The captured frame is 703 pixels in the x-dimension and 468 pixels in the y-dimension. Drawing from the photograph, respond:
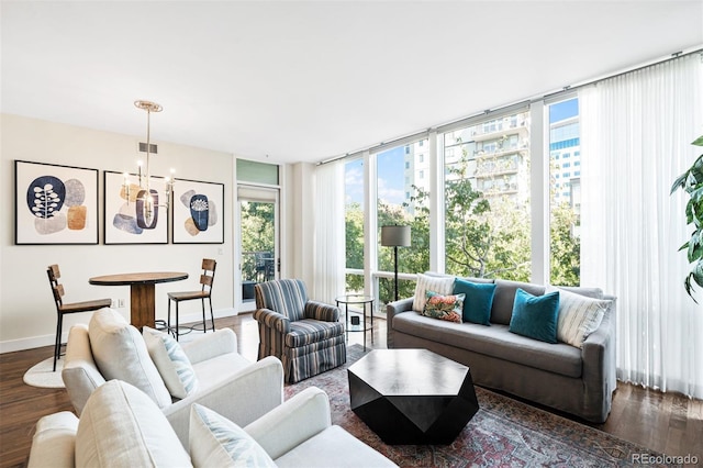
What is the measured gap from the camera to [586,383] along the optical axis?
2336 mm

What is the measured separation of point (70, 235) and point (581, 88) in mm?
6039

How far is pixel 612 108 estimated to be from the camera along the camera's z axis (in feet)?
10.1

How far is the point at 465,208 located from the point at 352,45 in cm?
255

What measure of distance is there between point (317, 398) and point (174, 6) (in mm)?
2450

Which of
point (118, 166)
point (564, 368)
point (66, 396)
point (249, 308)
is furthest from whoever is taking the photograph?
point (249, 308)

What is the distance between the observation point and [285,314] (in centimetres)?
346

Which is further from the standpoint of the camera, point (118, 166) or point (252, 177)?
point (252, 177)

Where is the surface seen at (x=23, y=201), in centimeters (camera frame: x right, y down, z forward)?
(-386, -38, 394)

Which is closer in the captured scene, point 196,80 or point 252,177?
point 196,80

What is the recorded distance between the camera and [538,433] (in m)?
2.22

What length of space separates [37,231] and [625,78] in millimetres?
6460

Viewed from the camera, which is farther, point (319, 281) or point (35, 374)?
point (319, 281)

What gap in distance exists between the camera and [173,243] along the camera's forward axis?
508cm

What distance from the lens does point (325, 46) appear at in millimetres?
2572

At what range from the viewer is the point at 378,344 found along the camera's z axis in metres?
4.05

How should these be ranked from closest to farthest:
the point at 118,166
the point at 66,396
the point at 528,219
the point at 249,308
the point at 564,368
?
the point at 564,368, the point at 66,396, the point at 528,219, the point at 118,166, the point at 249,308

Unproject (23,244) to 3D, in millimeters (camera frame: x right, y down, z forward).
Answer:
(-3870, 123, 3947)

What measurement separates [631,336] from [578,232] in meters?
1.05

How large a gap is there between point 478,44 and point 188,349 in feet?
10.2

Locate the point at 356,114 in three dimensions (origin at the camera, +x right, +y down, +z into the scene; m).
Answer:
(0.06, -1.43, 4.01)

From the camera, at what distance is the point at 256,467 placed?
0.87 m

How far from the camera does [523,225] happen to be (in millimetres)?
3799
